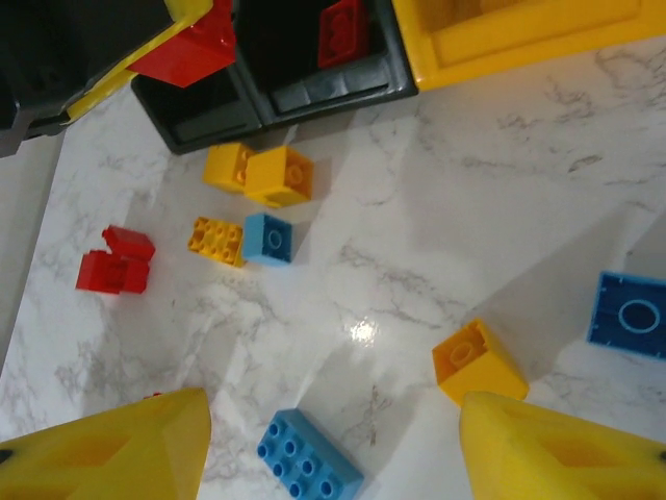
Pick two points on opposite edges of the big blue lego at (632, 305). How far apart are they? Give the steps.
Actual size ≈ 3.0 cm
Edges: (626, 350), (636, 276)
Size in pixels = √((636 - 626)² + (350 - 276)²) = 75 px
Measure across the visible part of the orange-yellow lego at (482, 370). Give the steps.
Actual size ≈ 3.5 cm
Edges: (448, 395), (507, 353)
Size in pixels = √((507 - 448)² + (395 - 353)²) = 72 px
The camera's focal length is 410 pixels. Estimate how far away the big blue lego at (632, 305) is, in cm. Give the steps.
Depth = focal length · actual size / size in pixels = 410 · 3.0 / 75 = 16.4 cm
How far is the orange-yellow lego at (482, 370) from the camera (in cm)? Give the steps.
Depth = focal length · actual size / size in pixels = 410 · 3.5 / 72 = 19.9 cm
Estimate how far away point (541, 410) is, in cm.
7.9
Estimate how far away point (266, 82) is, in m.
0.286
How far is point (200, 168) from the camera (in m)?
0.398
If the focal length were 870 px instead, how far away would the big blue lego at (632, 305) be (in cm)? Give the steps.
Depth = focal length · actual size / size in pixels = 870 · 3.0 / 75 = 34.8 cm
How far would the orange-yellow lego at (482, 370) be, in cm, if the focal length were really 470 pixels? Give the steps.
Depth = focal length · actual size / size in pixels = 470 · 3.5 / 72 = 22.8 cm
